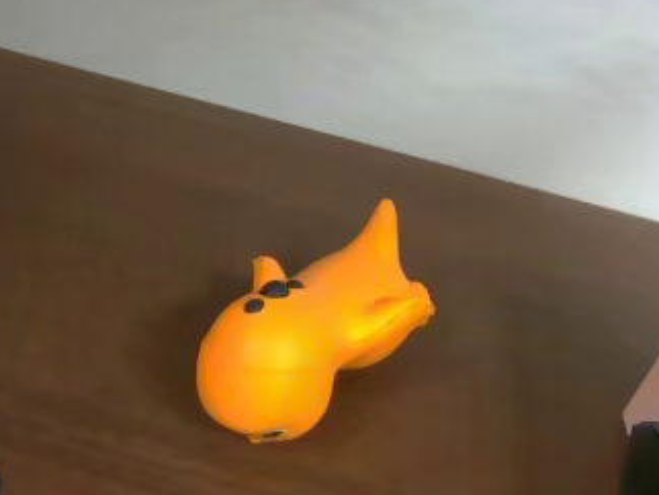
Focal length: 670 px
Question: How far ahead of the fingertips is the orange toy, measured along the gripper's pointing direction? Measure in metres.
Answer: 0.177 meters.

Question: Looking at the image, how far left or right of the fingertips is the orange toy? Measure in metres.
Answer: Right 0.004 meters.

